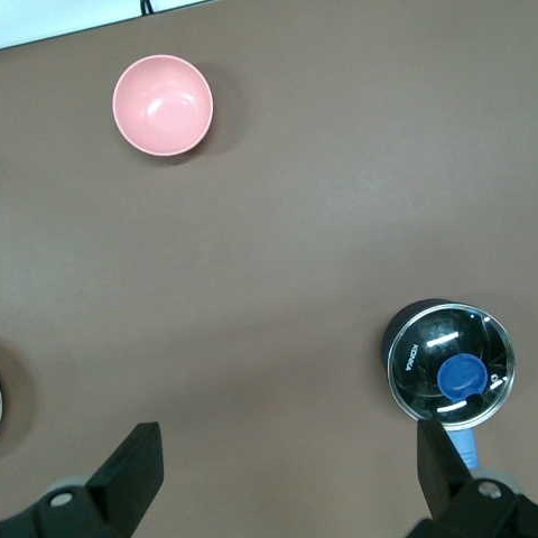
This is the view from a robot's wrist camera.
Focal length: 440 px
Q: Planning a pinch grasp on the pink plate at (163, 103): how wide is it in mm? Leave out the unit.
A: 133
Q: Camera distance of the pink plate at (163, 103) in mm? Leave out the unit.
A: 619
